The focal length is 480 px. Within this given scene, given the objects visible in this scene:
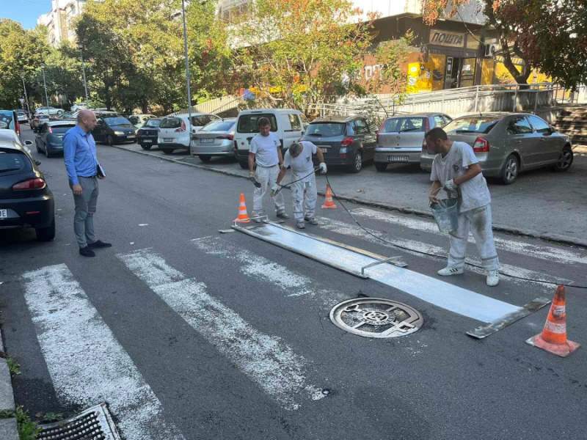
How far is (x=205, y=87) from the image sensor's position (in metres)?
33.9

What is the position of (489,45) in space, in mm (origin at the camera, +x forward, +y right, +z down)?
(27953, 11355, -10124)

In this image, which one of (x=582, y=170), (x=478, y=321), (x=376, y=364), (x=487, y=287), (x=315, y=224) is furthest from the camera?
(x=582, y=170)

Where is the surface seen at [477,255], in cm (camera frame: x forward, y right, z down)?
(638, 243, 47)

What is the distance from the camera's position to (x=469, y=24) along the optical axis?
1067 inches

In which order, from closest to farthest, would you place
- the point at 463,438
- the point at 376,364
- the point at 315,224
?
the point at 463,438 < the point at 376,364 < the point at 315,224

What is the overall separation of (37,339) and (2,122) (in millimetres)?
19465

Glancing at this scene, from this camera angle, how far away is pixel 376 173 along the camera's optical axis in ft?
45.8

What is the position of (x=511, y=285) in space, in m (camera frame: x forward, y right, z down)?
(5.30, 2.38, 0.72)

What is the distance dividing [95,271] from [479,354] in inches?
181

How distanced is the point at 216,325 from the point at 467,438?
2.41 m

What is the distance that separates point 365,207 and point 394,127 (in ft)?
15.4

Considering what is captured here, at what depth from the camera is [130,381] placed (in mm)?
3631

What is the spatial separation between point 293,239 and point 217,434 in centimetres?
442

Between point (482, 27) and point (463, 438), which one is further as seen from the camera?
point (482, 27)

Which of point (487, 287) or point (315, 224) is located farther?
point (315, 224)

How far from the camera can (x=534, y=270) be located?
580cm

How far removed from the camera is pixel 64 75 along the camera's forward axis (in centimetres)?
4769

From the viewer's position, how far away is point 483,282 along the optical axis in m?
5.40

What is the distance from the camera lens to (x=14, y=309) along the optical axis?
498 centimetres

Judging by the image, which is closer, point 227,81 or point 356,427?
point 356,427

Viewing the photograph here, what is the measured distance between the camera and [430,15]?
65.1 feet

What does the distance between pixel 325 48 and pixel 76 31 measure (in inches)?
1087
